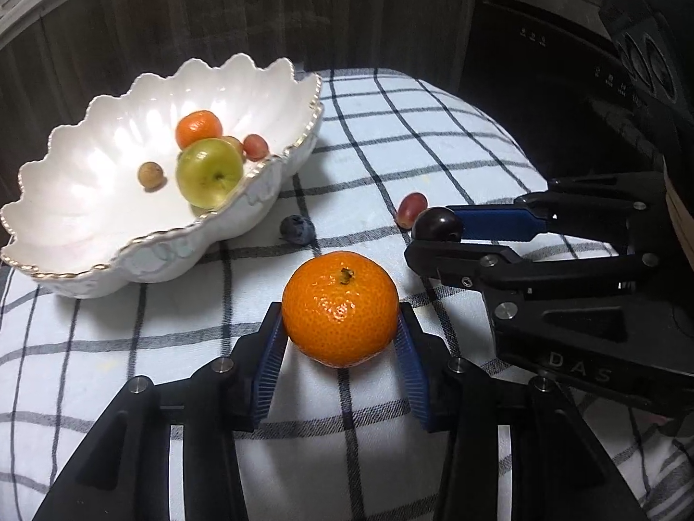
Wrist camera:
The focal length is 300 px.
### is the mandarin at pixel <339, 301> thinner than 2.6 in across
Yes.

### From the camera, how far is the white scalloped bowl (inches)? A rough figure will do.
7

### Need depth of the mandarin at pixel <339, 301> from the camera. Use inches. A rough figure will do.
4

